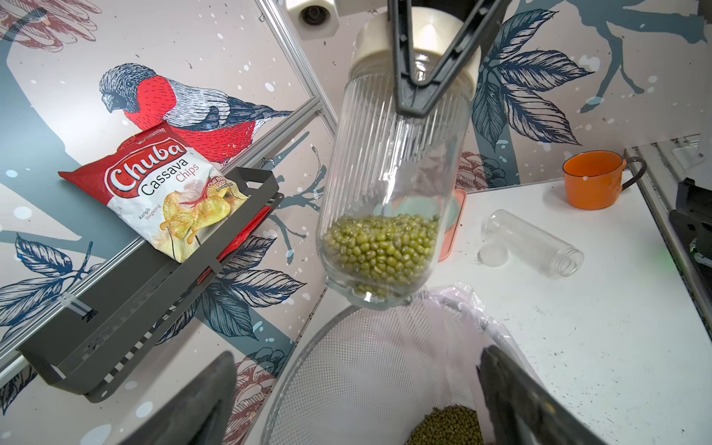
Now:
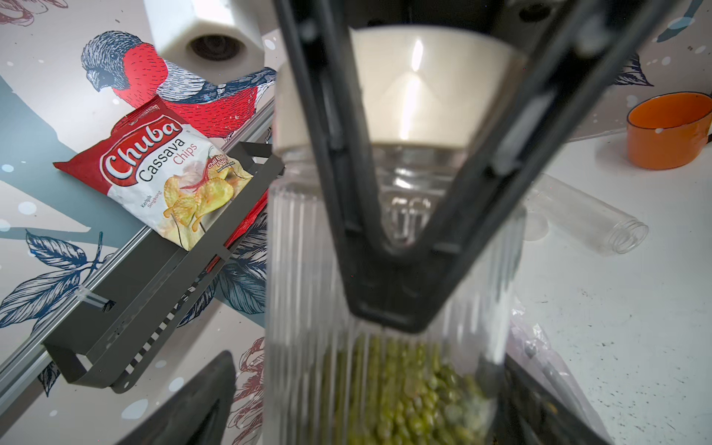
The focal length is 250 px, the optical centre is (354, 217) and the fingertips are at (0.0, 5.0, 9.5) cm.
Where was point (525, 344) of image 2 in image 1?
[480, 320]
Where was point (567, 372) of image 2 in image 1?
[510, 337]
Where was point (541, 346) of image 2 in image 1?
[492, 321]
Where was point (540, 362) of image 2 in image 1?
[491, 331]
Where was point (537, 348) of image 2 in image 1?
[489, 322]
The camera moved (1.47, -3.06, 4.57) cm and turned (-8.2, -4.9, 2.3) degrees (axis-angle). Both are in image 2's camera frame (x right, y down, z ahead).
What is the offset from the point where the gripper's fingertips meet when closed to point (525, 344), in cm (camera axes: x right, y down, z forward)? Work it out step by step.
Same point in image 1: (480, 320)
Lens distortion: small
Corrected for the turn = (480, 320) rotated by (8.2, 4.9, -2.3) degrees = (505, 279)
Disparity in y = 279 − 344 = -65 px
Pixels from centre = 279 − 217 = 62 px
Depth = (focal length × move down − pixels from centre × move ahead) ÷ disparity = (250 × (-3.06) − 62 × 4.57) ÷ (-65) = (-765 − 283.34) ÷ (-65) = -1048.34 ÷ (-65) = 16.1 cm
Right of the camera ≈ 11.0 cm
Down from the camera ≈ 7.7 cm
From the fingertips = (right, down, depth) − fingertips = (11.0, 7.7, 16.1) − (0.0, 5.0, 9.5) = (11.0, 2.7, 6.6) cm
Between the fingers? no
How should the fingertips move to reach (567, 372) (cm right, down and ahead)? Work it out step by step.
Same point in image 1: (510, 337)
Lens distortion: small
Corrected for the turn = (510, 337) rotated by (8.2, 4.9, -2.3) degrees = (536, 294)
Disparity in y = 294 − 372 = -78 px
Pixels from centre = 294 − 217 = 77 px
Depth = (focal length × move down − pixels from centre × move ahead) ÷ disparity = (250 × (-3.06) − 77 × 4.57) ÷ (-78) = (-765 − 351.89) ÷ (-78) = -1116.89 ÷ (-78) = 14.3 cm
Right of the camera ≈ 12.2 cm
Down from the camera ≈ 8.3 cm
From the fingertips = (right, down, depth) − fingertips = (12.2, 8.3, 14.3) − (0.0, 5.0, 9.5) = (12.2, 3.3, 4.8) cm
Between the fingers? no
